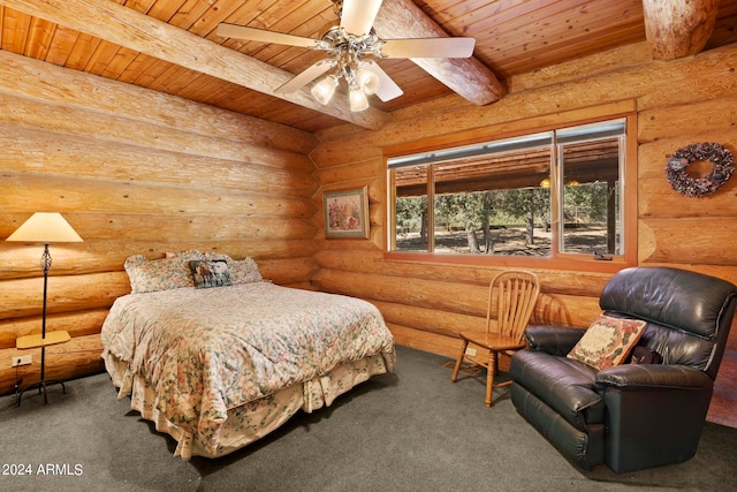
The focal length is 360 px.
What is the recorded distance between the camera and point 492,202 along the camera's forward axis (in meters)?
3.85

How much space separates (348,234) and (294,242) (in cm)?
81

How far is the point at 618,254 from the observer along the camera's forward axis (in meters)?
2.99

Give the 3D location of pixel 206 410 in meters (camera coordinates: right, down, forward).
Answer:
(-0.86, 0.88, 1.92)

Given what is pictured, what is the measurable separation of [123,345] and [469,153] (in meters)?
3.58

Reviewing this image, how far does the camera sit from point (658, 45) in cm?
239

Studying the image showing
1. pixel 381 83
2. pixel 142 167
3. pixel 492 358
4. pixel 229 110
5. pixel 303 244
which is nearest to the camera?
pixel 381 83

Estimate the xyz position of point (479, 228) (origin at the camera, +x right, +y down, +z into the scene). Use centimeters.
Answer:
(122, -19, 393)

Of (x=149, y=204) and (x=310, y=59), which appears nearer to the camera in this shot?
(x=310, y=59)

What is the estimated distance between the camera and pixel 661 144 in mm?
2674

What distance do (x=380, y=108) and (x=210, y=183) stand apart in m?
2.17

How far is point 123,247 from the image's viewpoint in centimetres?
353

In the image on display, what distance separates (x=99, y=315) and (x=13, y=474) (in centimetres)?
164

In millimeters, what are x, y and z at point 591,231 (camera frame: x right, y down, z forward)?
(1979, -133, 3191)

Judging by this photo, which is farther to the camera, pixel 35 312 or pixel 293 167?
pixel 293 167

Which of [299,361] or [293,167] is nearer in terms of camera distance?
[299,361]

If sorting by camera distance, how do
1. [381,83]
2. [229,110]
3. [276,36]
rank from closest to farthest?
[276,36], [381,83], [229,110]

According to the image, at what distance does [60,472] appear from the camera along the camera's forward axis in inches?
77.5

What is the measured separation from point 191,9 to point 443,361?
3620 millimetres

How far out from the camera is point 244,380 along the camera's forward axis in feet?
6.97

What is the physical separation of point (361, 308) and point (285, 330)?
2.48 feet

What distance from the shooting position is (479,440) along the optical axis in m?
2.28

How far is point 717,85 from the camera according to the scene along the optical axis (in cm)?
246
